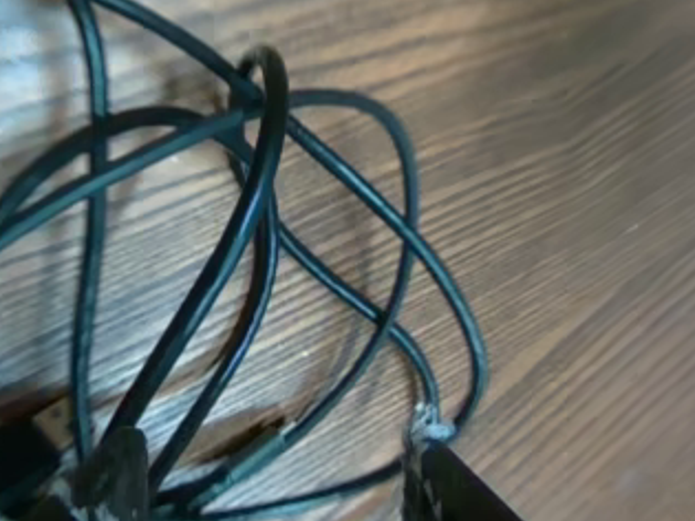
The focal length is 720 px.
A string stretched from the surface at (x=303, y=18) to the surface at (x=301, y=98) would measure 2.3 cm.
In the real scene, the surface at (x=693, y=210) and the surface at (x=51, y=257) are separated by 27.3 cm, point to point.
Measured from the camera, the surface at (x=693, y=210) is 32.8 cm away.
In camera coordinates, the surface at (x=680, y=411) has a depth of 35.6 cm.
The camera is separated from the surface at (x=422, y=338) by 25.7 cm.
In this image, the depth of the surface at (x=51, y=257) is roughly 18.1 cm.
